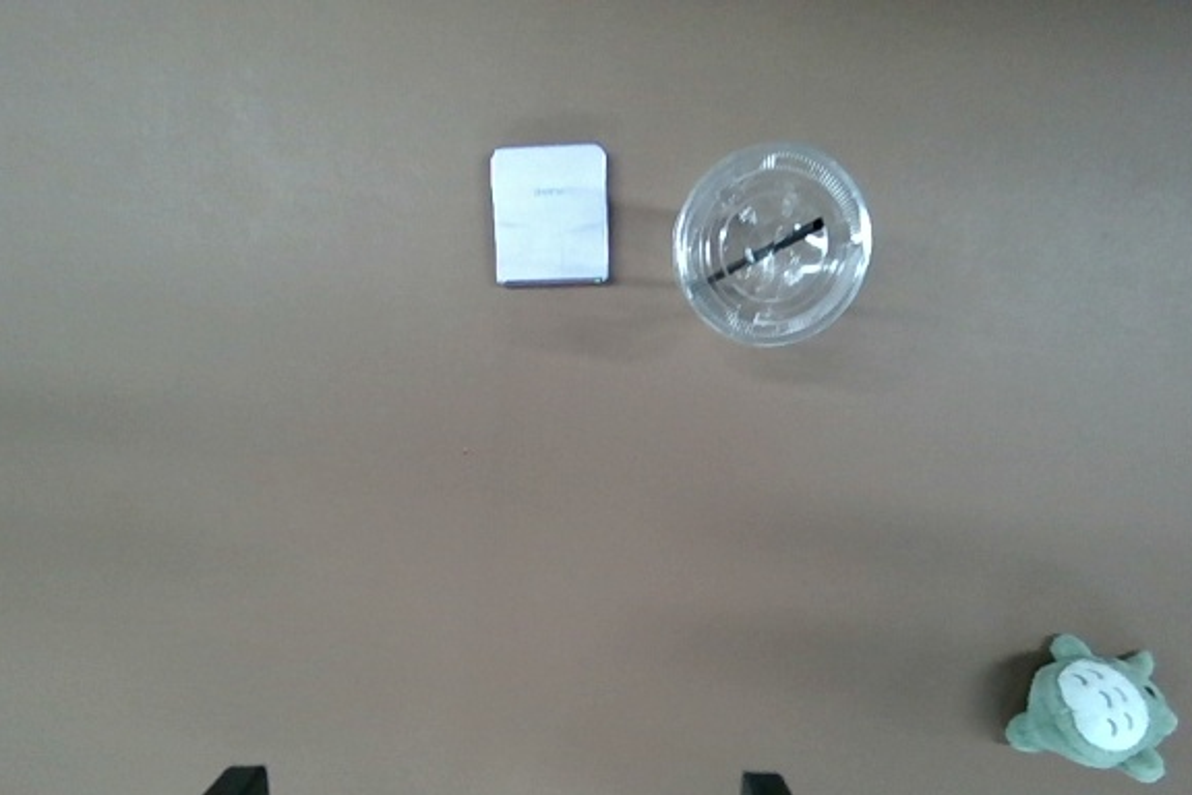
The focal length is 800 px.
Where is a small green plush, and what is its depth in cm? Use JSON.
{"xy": [1095, 713], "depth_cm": 53.7}
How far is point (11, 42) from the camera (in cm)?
52.2
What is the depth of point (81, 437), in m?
0.578
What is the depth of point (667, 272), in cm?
54.1
